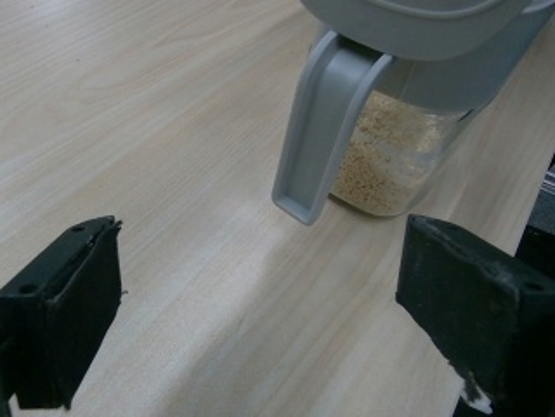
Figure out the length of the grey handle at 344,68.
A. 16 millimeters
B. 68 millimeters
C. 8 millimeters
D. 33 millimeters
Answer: B.
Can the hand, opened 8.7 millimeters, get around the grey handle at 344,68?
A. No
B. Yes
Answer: A.
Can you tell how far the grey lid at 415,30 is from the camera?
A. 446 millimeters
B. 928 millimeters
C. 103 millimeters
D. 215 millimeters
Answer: C.
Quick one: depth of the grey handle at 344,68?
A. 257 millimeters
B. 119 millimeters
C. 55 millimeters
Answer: B.
